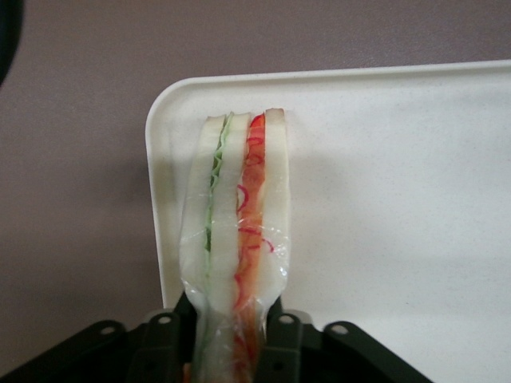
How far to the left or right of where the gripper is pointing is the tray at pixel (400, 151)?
0.097 m right or so.
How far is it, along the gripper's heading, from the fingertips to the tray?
0.031 m.
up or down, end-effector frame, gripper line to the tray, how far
Shift 0.074 m up to line up.
